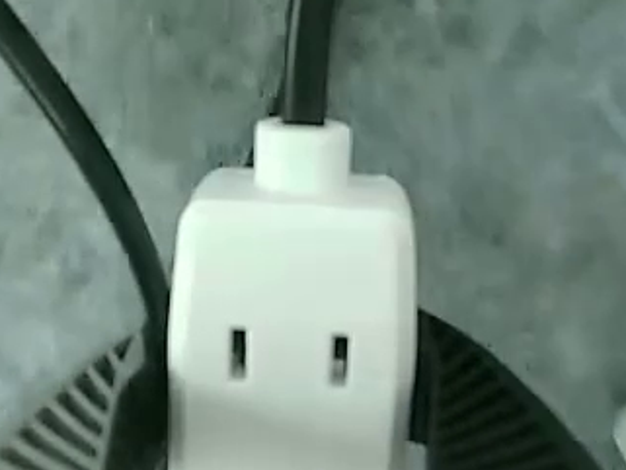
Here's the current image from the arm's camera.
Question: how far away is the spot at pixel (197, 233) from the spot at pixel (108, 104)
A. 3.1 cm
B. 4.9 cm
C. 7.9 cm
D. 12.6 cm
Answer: B

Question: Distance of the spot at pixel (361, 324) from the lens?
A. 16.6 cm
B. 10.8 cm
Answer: B

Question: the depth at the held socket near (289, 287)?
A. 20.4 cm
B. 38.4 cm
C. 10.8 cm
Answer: C

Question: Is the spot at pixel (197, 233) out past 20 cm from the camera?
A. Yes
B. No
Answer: B

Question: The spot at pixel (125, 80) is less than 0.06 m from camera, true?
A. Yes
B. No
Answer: B

